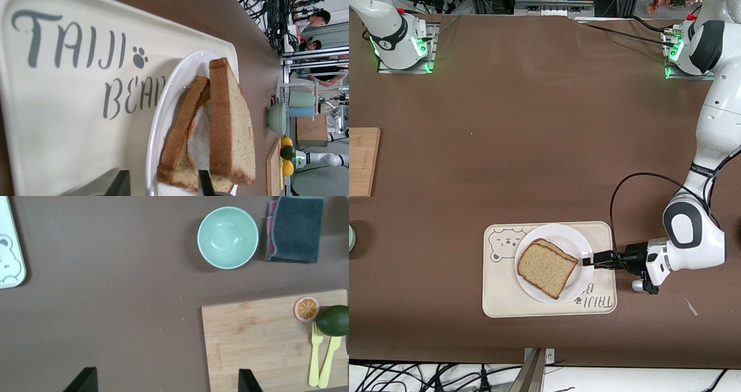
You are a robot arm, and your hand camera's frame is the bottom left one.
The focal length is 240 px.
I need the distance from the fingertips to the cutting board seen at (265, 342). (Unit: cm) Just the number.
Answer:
42.9
